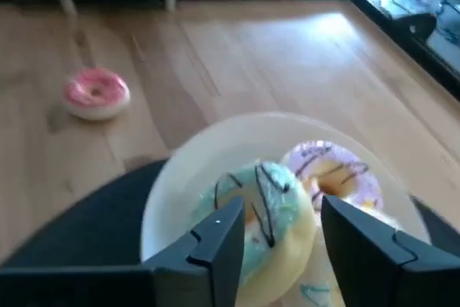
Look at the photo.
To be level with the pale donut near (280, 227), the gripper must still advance 1.6 centimeters.
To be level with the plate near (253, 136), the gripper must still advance 13.2 centimeters.
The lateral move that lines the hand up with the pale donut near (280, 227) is 0.2 centimeters left.
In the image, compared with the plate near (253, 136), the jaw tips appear lower.
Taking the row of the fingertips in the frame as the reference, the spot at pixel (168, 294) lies below it.
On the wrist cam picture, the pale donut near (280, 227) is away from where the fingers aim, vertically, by 2.1 centimeters down.
